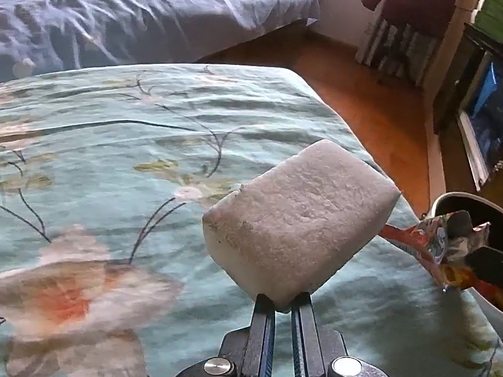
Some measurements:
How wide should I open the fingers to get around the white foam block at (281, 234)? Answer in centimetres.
Around 5.1 cm, I'd say.
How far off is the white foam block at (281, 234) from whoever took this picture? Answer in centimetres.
It's about 12.3 cm away.
